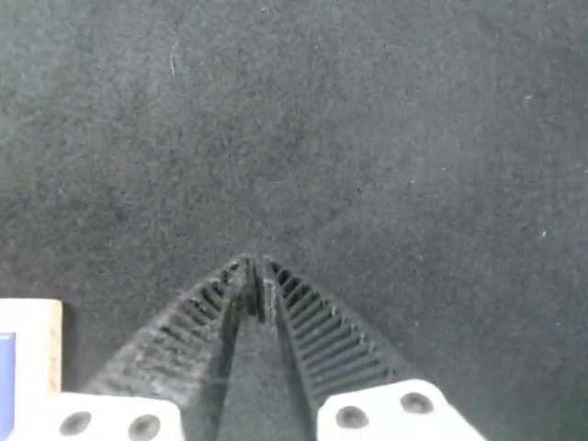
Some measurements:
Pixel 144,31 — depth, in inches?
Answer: The depth is 5.8 in.
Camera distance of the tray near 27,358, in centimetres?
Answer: Roughly 13.6 cm.
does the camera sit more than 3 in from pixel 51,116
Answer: yes
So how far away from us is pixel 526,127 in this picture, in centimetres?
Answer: Looks like 14.5 cm.
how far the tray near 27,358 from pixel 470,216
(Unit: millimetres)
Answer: About 155 mm, straight-line.
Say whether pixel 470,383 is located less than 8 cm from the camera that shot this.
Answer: no
